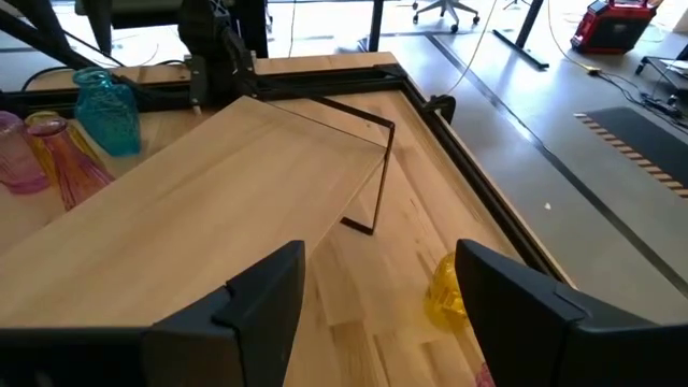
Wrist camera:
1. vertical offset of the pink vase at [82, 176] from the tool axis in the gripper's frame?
It's 6.9 cm down in the gripper's frame.
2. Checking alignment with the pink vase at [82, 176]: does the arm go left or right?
Left, as far as I can tell.
